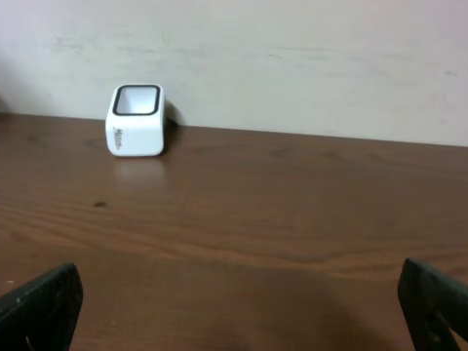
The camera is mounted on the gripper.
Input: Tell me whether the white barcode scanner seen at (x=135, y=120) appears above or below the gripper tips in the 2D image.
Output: above
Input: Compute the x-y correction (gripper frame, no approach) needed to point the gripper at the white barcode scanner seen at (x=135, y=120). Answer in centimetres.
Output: 15.4 cm to the left, then 5.3 cm down
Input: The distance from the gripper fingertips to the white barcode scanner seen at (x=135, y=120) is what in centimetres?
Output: 42.7 cm
